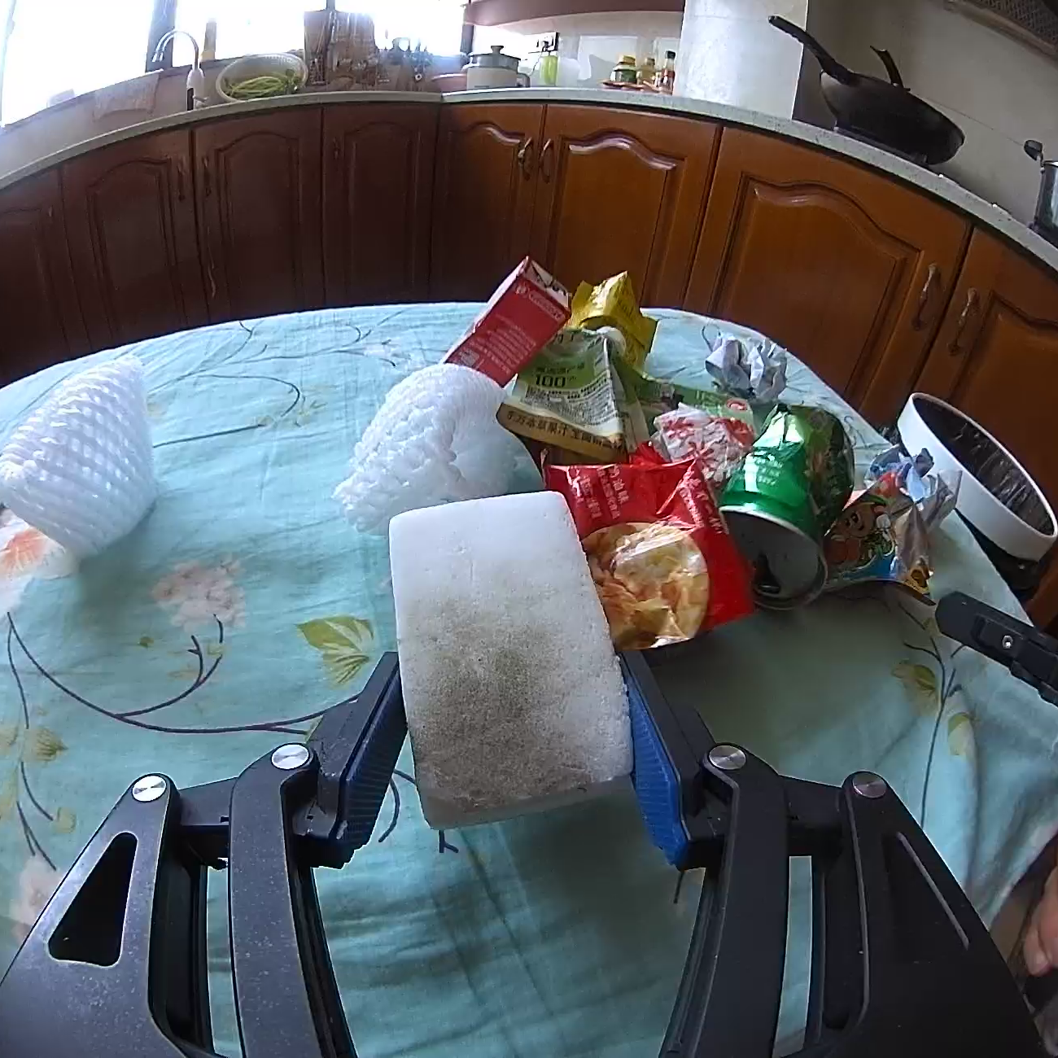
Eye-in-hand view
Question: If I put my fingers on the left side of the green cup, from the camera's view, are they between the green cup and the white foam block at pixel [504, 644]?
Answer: yes

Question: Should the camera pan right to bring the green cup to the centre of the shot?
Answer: yes

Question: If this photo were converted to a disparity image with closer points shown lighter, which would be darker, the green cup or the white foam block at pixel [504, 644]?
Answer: the green cup

